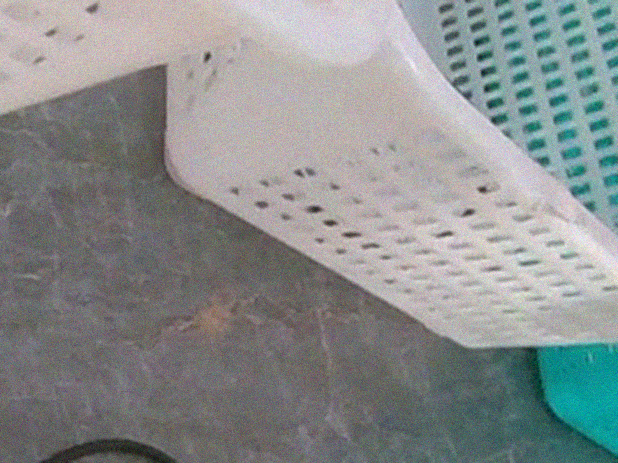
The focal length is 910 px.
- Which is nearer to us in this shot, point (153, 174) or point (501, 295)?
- Point (153, 174), I think.
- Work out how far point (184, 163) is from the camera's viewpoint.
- Approximately 29.2 cm.
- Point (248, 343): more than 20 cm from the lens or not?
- yep
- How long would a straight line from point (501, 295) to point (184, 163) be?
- Looks like 13.0 cm.
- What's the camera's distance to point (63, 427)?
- Depth: 22.6 cm.
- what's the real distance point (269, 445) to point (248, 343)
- 3.5 cm
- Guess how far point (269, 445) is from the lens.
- Depth: 29.1 cm.
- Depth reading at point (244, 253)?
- I'd say 32.2 cm.
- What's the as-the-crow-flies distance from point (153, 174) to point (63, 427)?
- roughly 10.1 cm
